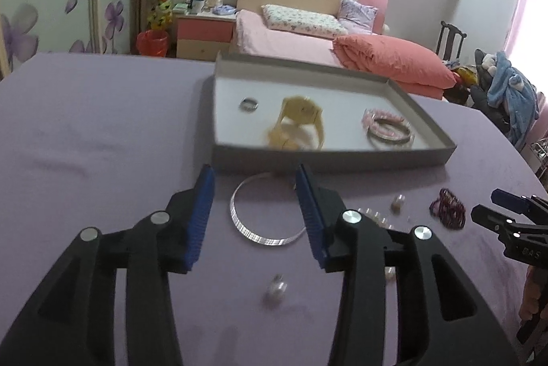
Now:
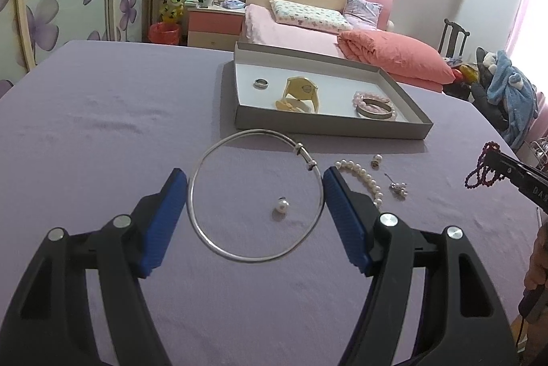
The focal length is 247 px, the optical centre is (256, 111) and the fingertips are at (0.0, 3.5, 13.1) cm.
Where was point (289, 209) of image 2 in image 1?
[287, 292]
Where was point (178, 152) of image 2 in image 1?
[132, 204]
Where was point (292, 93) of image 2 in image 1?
[289, 116]
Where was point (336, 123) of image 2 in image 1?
[347, 160]
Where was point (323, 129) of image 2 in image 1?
[329, 167]
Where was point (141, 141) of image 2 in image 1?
[86, 188]
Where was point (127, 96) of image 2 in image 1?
[81, 125]
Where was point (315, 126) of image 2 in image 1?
[319, 165]
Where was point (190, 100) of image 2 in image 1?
[155, 131]
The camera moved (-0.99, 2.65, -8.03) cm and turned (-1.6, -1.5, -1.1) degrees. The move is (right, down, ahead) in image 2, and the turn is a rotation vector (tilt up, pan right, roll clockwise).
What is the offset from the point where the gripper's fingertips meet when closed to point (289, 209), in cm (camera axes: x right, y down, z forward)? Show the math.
In image 1: (287, 292)
Lens distortion: too large to triangulate
Depth by eye ≈ 21.9 cm
Right of the camera ≈ 3.1 cm
Down from the camera ≈ 9.2 cm
Offset = (right, down, depth) - fingertips = (3.1, 9.2, 21.9) - (0.0, 3.5, 13.1) = (3.1, 5.7, 8.8) cm
Between the fingers? no
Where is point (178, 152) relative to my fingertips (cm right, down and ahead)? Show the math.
In image 1: (132, 204)
Lens distortion: too large to triangulate
Depth by eye ≈ 25.2 cm
Right of the camera ≈ -8.3 cm
Down from the camera ≈ 4.4 cm
Offset = (right, down, depth) - fingertips = (-8.3, 4.4, 25.2) - (0.0, 3.5, 13.1) = (-8.3, 0.9, 12.1) cm
Between the fingers? no
